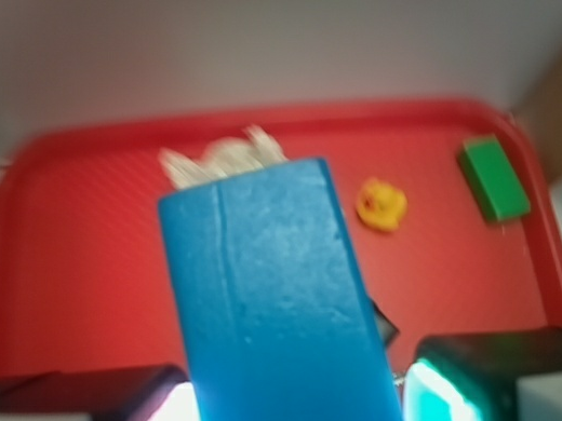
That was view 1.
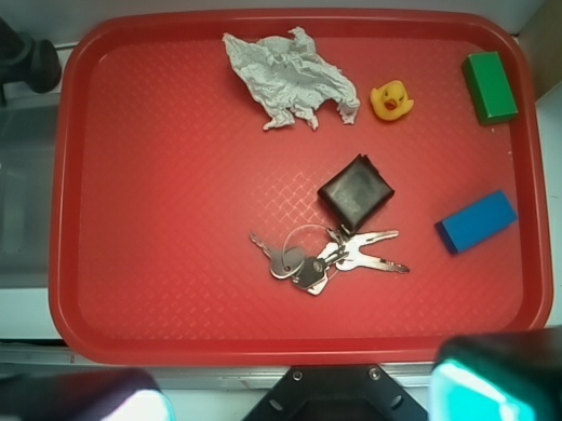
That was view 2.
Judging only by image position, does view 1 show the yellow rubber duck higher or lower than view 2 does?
lower
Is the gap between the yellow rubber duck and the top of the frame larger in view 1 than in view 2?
yes
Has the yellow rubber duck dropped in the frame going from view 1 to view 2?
no
